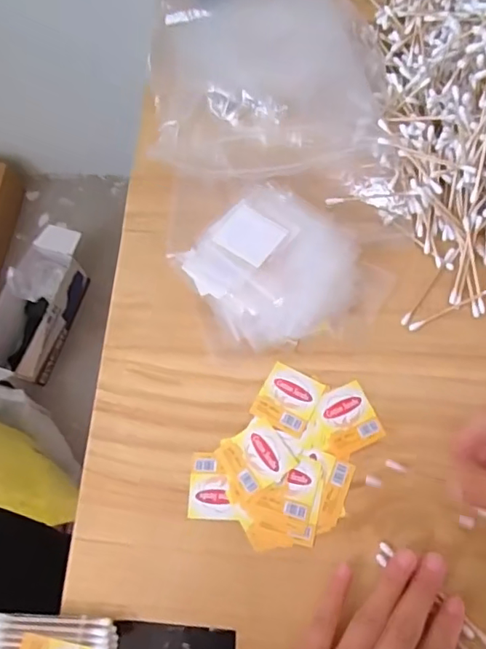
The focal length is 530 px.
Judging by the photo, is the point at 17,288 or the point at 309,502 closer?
the point at 309,502

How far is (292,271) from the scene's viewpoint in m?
0.381

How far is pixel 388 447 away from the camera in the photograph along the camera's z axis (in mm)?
363

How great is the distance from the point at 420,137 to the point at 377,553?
0.297 metres

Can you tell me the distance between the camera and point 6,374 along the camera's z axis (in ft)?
2.717

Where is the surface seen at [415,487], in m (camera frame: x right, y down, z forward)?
(0.113, 0.107, 0.353)

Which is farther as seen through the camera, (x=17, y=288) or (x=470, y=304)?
(x=17, y=288)

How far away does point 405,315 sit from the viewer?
392 millimetres

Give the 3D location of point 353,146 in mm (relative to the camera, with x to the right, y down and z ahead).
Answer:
(87, -140, 417)

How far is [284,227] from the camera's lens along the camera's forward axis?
394mm

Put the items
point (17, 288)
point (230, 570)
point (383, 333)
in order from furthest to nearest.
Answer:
point (17, 288)
point (383, 333)
point (230, 570)

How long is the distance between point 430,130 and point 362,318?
6.00 inches

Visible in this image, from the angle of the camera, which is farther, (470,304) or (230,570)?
(470,304)

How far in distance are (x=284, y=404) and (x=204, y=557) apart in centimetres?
11.2

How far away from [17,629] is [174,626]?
0.312 feet

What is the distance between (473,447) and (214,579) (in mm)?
188

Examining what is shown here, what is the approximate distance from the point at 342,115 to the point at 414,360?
202mm

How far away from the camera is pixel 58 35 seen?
1.309 metres

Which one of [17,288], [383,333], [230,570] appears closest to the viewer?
[230,570]

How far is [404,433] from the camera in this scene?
366mm

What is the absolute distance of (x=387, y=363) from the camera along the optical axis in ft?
1.261

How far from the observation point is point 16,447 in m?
0.713

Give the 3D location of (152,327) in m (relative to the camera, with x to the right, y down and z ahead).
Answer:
(-0.068, 0.002, 0.397)
